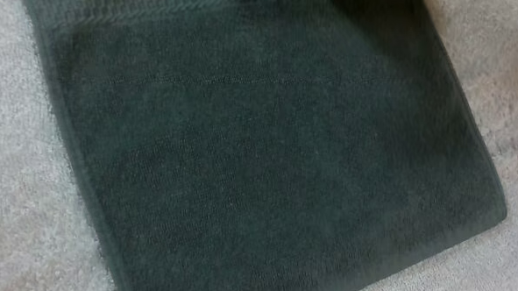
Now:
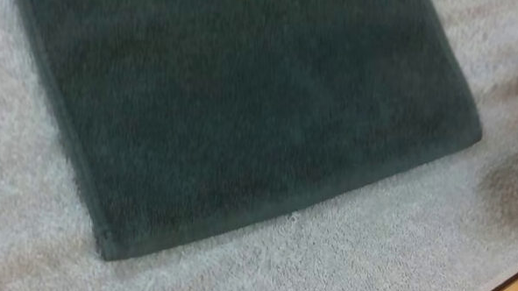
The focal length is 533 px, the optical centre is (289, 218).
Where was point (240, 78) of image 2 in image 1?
[272, 175]
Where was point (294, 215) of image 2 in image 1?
out of view
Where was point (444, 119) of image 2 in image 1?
[470, 201]
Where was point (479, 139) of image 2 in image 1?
[504, 218]
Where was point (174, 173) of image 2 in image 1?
[210, 278]
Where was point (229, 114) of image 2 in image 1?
[261, 213]
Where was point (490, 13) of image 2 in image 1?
[516, 84]
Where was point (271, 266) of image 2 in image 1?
out of view
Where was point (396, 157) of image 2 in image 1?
[423, 244]
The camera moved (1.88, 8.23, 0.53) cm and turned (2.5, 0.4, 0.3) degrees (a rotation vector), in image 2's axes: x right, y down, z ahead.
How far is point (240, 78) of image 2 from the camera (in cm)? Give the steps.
Match in image 1: (272, 175)
Lens distortion: small
With the camera's turn undone = (272, 175) rotated by (-2.5, -0.4, -0.3) degrees = (268, 198)
Disparity in y = 198 - 78 = 120 px
Pixels from centre = 198 - 218 = -20 px
Depth = (focal length × move down - pixels from centre × move ahead) / disparity = (533 × 8.23 - (-20) × 0.53) / 120 = (4386.59 - (-10.6)) / 120 = 4397.19 / 120 = 36.6 cm
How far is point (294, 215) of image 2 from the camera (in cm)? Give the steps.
Match in image 1: out of view, so can't triangulate
Depth ≈ 36.5 cm
